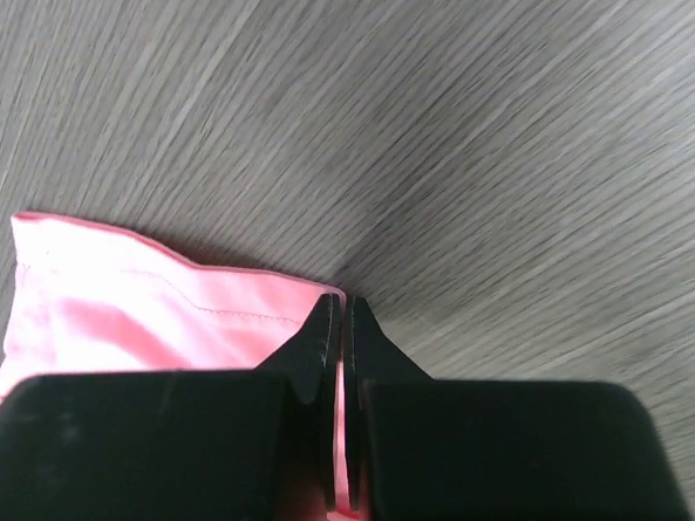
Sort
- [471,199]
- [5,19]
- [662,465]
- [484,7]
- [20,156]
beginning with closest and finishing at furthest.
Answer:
[662,465] < [484,7] < [471,199] < [5,19] < [20,156]

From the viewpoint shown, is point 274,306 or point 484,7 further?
point 274,306

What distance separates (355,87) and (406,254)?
5.0cm

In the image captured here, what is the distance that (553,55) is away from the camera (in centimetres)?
10.4

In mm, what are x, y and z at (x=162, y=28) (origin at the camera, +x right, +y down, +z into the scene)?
(-54, -68, 132)

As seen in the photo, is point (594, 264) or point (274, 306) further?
point (274, 306)

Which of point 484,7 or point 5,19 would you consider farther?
point 5,19

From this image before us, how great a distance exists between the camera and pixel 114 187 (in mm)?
164

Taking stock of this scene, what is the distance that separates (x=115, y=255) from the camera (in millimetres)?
171

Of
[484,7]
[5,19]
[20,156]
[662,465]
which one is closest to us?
[662,465]

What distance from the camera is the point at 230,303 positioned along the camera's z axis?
160 mm

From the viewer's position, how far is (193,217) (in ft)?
0.519

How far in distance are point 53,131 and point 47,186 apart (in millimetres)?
24

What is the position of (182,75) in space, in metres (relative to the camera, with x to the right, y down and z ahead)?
(-0.050, -0.056, 0.137)

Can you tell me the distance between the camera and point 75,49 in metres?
0.145

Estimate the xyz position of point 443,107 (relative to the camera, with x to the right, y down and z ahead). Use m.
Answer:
(0.025, -0.039, 0.116)

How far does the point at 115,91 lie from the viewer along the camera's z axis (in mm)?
147

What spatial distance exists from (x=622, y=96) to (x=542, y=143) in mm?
20

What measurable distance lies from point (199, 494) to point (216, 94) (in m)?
0.127

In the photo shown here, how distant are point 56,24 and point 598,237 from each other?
17.3cm

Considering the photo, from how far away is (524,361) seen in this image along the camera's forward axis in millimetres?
140

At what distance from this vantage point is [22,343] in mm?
203

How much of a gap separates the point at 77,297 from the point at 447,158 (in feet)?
0.504
